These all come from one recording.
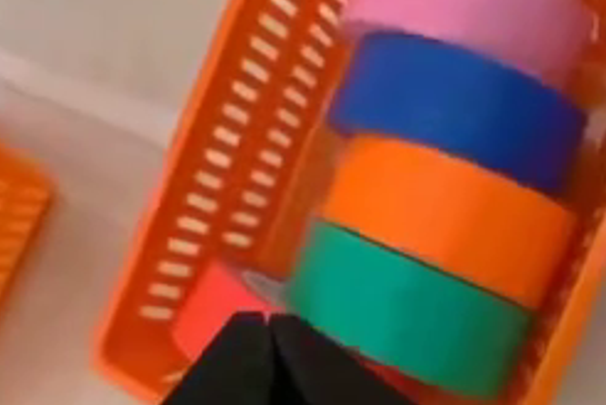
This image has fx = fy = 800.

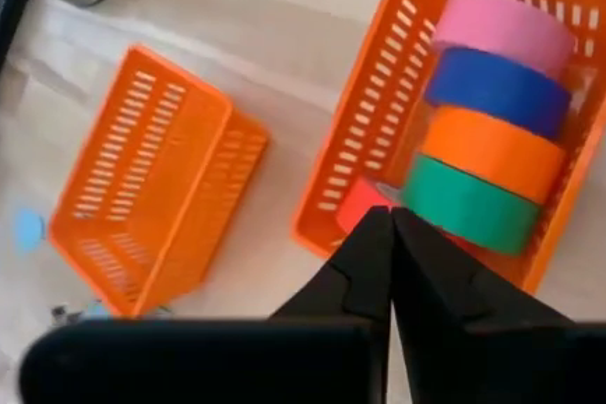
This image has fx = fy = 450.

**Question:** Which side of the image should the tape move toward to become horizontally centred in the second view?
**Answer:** left

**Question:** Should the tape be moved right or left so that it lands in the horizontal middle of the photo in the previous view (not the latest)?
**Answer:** left

